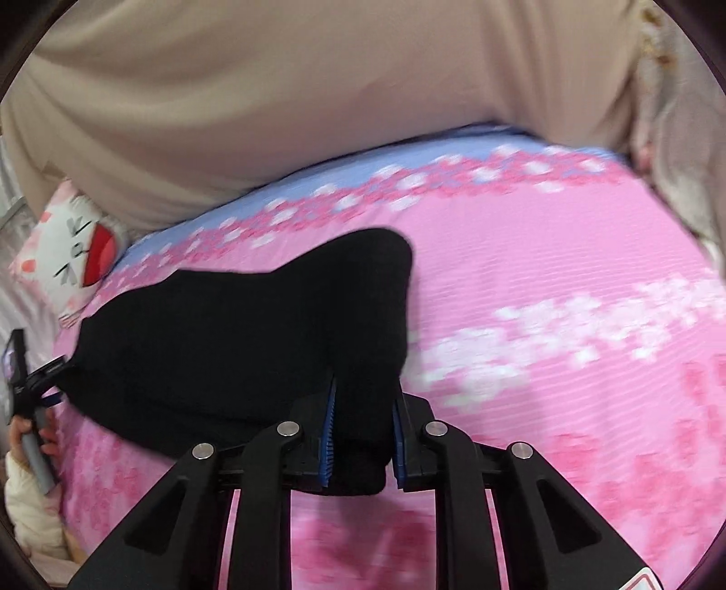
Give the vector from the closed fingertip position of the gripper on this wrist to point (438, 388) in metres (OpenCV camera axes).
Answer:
(0.039, 0.011, 0.018)

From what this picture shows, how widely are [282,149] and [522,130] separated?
425 mm

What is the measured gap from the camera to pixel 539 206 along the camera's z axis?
0.813 feet

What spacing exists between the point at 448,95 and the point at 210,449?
0.487 m

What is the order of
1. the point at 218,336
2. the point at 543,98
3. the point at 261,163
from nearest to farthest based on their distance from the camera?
the point at 218,336
the point at 543,98
the point at 261,163

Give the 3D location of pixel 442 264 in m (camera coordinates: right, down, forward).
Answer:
(0.062, -0.031, 0.220)

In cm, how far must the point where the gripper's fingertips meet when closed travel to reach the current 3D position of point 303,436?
5.7

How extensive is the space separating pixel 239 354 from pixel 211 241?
0.280 m

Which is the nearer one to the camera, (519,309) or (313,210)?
(519,309)

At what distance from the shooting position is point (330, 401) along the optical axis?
94 millimetres

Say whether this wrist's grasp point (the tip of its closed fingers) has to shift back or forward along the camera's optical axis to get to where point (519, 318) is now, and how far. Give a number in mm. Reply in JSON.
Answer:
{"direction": "forward", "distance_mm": 33}

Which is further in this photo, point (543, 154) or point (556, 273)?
point (543, 154)

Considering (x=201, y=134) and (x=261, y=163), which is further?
(x=261, y=163)

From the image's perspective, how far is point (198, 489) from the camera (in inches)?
1.94

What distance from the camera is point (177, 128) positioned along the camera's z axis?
0.315 metres

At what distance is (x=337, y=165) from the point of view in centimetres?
43.2

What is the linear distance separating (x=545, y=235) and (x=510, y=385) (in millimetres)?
161

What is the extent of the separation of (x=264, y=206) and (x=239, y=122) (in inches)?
6.01

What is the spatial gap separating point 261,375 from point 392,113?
0.420 meters

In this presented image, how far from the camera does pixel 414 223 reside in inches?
10.76

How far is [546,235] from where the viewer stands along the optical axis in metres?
0.216

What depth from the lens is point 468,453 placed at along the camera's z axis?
66 mm

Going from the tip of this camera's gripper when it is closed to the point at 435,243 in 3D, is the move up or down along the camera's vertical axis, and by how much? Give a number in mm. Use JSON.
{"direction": "up", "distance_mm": 90}

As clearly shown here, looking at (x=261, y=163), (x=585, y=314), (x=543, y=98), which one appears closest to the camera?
(x=585, y=314)

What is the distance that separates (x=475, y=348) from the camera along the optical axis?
0.517 ft

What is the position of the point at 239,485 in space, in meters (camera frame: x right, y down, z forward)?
(-0.035, 0.051, 0.061)

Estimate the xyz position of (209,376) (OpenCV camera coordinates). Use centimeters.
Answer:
(-11.8, 5.6, 18.5)
